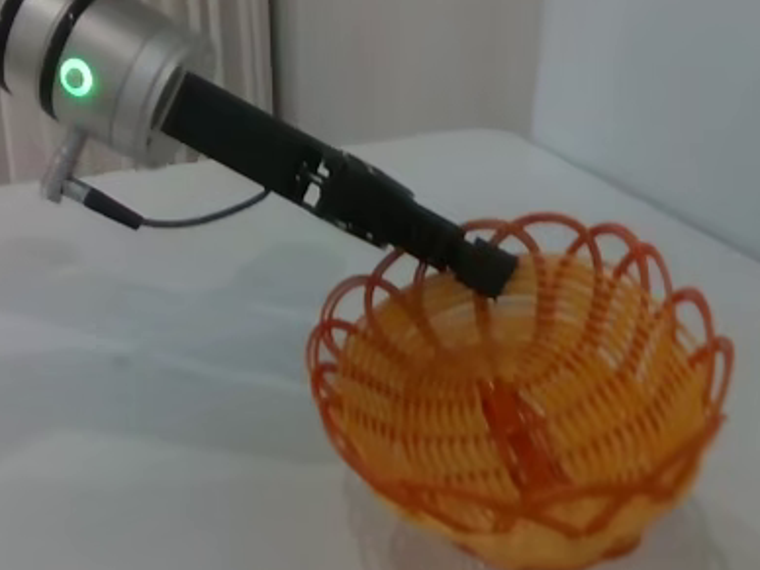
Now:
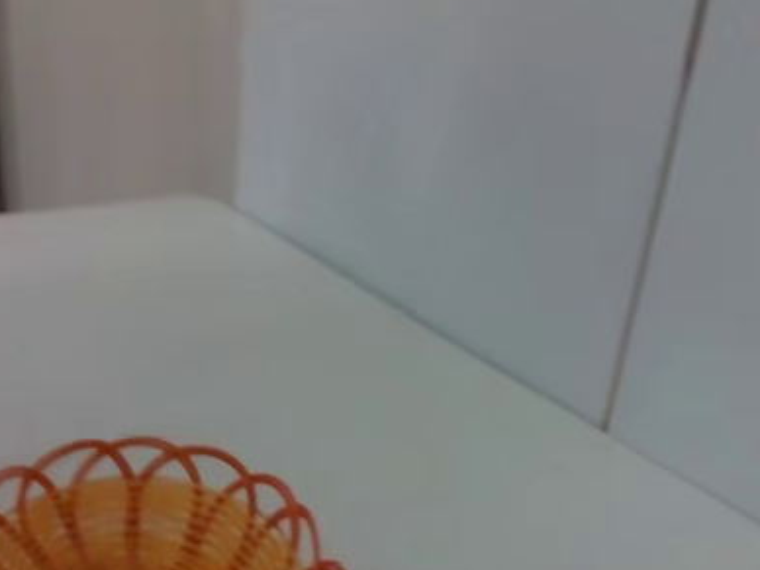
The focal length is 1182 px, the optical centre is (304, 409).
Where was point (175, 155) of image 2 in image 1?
[460, 99]
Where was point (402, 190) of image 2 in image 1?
[726, 111]
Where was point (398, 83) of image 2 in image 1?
out of view
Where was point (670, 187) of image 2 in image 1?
out of view
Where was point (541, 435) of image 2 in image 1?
out of view
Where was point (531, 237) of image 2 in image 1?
out of view
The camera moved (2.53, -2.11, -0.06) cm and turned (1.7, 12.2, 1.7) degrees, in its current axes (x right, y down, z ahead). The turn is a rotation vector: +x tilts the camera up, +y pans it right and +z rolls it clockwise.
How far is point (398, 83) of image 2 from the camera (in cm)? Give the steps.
Same point in image 1: out of view, so can't triangulate
Depth ~ 70.0 cm
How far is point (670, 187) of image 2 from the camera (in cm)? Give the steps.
Same point in image 1: out of view, so can't triangulate
Depth ~ 54.4 cm
